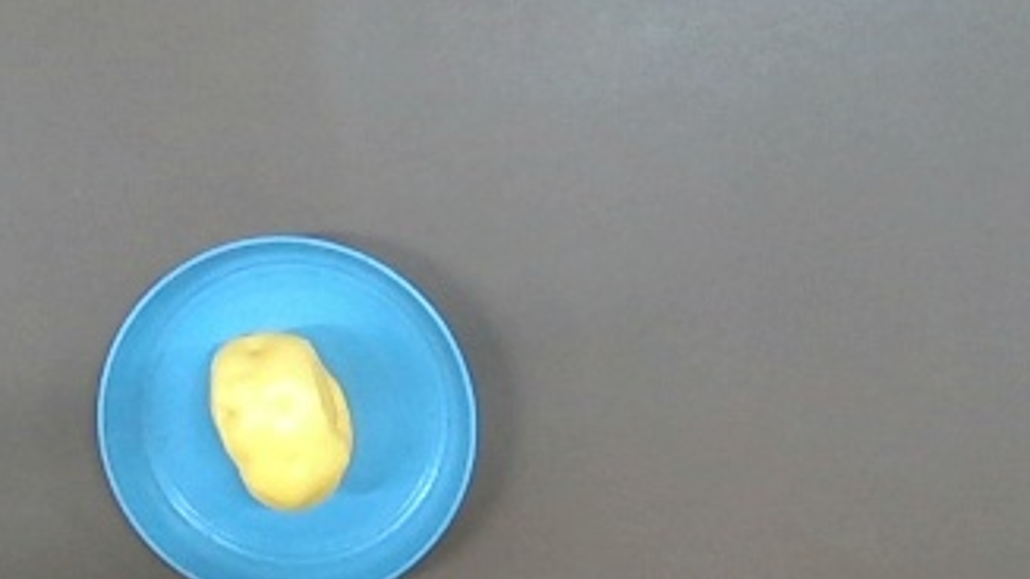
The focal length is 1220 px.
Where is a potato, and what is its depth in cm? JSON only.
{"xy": [281, 426], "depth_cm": 58.9}
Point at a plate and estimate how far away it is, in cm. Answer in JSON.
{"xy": [414, 486], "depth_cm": 64.2}
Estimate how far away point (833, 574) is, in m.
0.657
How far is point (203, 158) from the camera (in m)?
0.633
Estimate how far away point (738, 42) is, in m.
0.617
